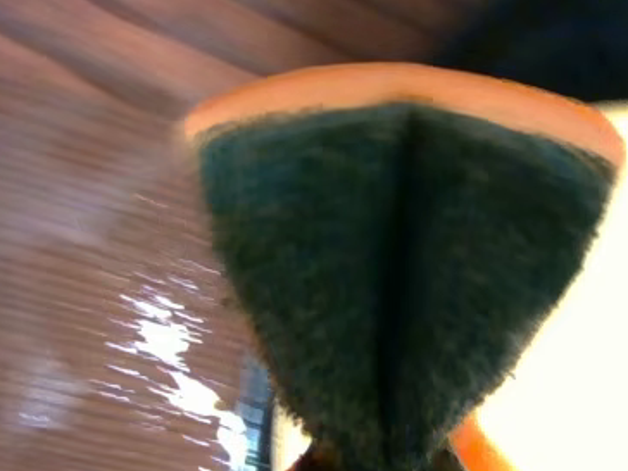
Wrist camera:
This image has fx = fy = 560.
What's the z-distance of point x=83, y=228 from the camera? Roughly 16.2 centimetres.
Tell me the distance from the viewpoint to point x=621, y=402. Approximately 16.8 centimetres.
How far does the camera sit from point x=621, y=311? About 16.3 centimetres.
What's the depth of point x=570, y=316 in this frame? Looks like 16.2 centimetres.
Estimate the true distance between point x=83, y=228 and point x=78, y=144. Straight line: 2.3 centimetres.
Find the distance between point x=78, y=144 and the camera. 15.8 centimetres, roughly.
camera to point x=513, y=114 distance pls Roughly 14.7 centimetres from the viewpoint.
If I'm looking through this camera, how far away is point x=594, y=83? Estimated at 15.1 centimetres.
